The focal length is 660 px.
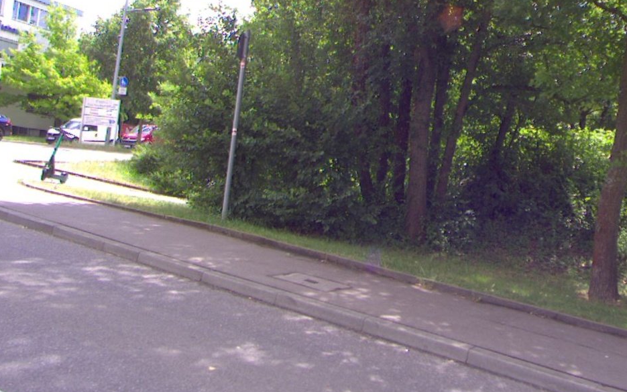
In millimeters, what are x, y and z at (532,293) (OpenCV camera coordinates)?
(2633, 1127, 7785)

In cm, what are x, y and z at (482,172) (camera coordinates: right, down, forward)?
(352, -48, 1345)

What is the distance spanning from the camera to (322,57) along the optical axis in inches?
517

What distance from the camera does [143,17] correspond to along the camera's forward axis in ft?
99.5

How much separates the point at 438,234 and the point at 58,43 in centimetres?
4601

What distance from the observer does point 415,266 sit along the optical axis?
8946 mm

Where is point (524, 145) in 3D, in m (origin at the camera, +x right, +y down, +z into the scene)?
(4.58, -1.04, 13.93)

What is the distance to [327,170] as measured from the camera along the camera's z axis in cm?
1067

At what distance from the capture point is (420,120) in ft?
37.5

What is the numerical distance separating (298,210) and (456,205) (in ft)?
9.78

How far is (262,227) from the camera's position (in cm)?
1151

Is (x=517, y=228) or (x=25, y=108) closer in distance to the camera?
(x=517, y=228)

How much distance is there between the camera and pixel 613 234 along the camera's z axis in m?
8.47

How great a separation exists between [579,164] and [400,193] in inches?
159

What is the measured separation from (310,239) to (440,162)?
312 cm

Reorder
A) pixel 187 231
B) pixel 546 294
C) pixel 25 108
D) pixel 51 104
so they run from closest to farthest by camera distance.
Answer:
pixel 546 294, pixel 187 231, pixel 51 104, pixel 25 108

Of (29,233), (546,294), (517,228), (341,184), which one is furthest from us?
(517,228)

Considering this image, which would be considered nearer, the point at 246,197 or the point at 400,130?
the point at 246,197

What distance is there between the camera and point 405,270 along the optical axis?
842 centimetres

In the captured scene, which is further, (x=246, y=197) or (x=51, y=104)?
(x=51, y=104)

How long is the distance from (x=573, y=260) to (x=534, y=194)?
239 centimetres

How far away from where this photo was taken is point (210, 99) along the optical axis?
1174 cm

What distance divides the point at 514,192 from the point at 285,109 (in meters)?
5.56
